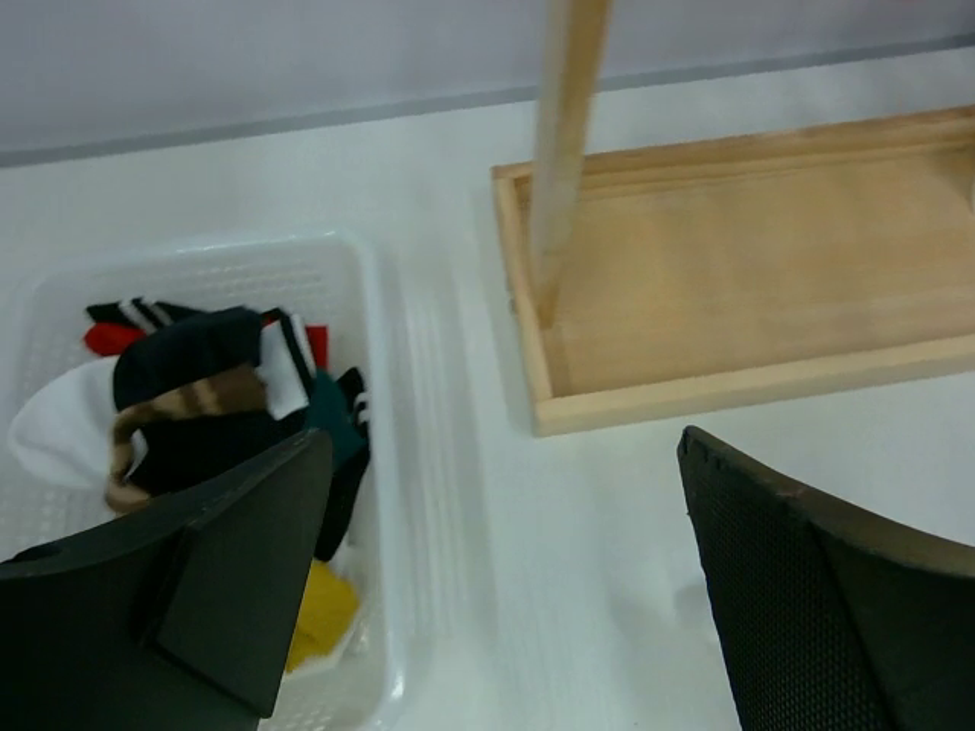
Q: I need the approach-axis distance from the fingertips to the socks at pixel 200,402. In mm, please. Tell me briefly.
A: Around 143 mm to go.
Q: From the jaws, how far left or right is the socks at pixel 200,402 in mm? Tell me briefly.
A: About 191 mm to the left, I think.
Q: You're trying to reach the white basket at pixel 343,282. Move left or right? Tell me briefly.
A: Left!
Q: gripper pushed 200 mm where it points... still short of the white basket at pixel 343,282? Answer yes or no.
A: yes
